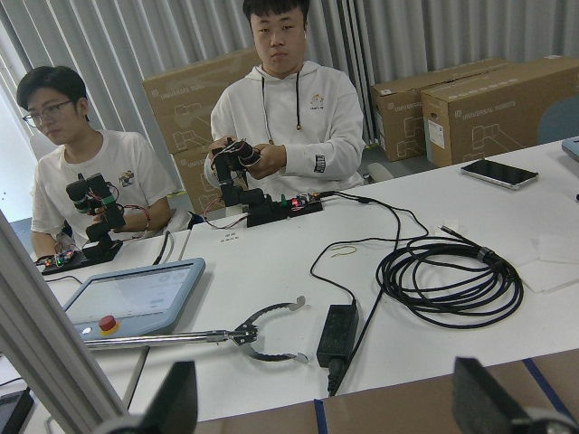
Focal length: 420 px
Which of these two is further from the camera: the spot at (244, 87), the spot at (38, 80)?
spot at (244, 87)
Guess how far the spot at (111, 133) is from the lens. Answer in mm. Leave out the unit.
1433
In the actual world, the spot at (121, 391) is how far from the spot at (38, 80) in mm? Leave out the unit.
993
Tell me if the spot at (102, 237) is beyond 2000 mm from the camera. Reply YES or NO.
NO.
Please tell me the depth of the spot at (66, 379) as seen from the camera. Answer in mm. Leave out the unit.
421
What is the Euclidean distance between the spot at (538, 240) and the spot at (102, 237) in mm? Leave out the unit.
1001
Tell me the distance from the camera to the spot at (121, 391). Answer in mm. Leave out the unit.
672
